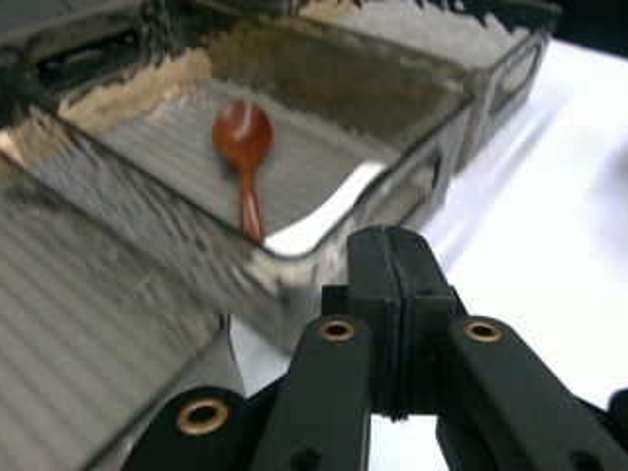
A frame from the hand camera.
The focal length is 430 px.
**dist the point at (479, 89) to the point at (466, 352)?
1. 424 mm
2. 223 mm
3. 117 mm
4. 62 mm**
2. 223 mm

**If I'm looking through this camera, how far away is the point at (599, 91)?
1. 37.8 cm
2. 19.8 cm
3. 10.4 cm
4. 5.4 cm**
1. 37.8 cm

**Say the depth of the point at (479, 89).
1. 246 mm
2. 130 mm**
1. 246 mm

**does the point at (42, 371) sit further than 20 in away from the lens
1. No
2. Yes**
1. No

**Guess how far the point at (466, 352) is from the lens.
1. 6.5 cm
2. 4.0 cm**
1. 6.5 cm

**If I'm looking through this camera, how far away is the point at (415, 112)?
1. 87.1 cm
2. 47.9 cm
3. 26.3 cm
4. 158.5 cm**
3. 26.3 cm

